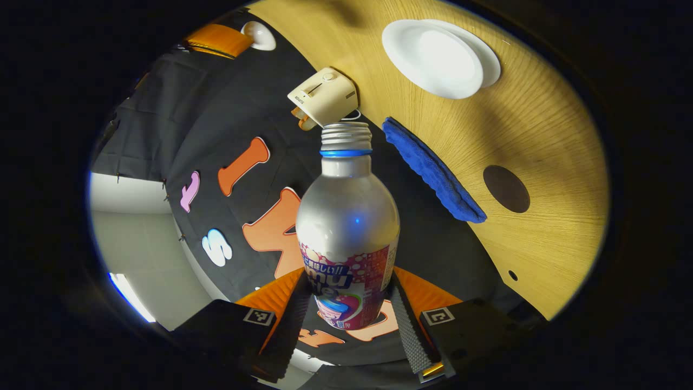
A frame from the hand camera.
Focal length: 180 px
**Question:** What's the distance from my viewpoint to the folded blue towel at (433, 165)?
**Answer:** Seen from the camera, the folded blue towel at (433, 165) lies at a depth of 14.2 inches.

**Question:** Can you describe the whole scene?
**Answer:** A gripper with orange and black fingers holds up a silver bottle in a wide, round fisheye view. To the right is a light wooden table with white plates, a cream toaster-like appliance and a blue cloth. Behind the bottle, a black fabric backdrop is decorated with large orange letters and smaller pink and pale blue ones.

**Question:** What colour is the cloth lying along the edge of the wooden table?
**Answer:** The cloth is blue.

**Question:** Estimate how far from the lens the spot at pixel (315, 293) is.
**Answer:** The distance between the lens and the spot at pixel (315, 293) is 4.1 inches.

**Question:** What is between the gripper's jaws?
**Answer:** The gripper is holding a silver metal bottle with a colourful label.

**Question:** Is the cream toaster at (325, 96) less than 7 inches out from the lens? Write 1 for yes and 0 for no.
**Answer:** 0

